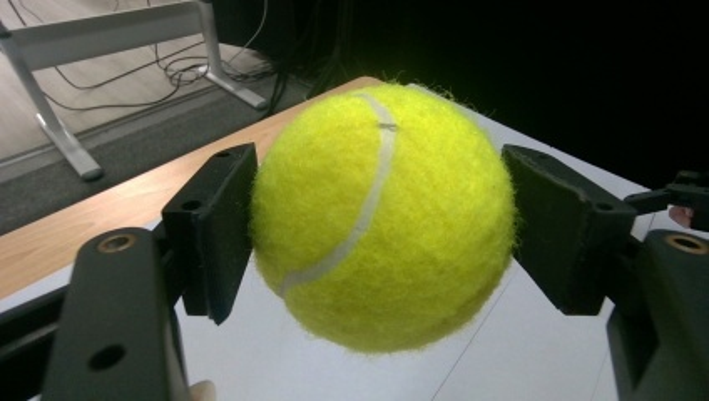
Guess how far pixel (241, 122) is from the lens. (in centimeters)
171.6 centimeters
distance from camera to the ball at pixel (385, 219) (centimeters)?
7.6 centimeters
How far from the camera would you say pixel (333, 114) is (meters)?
0.086 meters
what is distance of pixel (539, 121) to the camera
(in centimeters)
111.8 centimeters
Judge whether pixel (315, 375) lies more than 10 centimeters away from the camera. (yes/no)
Yes
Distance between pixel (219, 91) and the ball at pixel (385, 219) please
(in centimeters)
206.0 centimeters
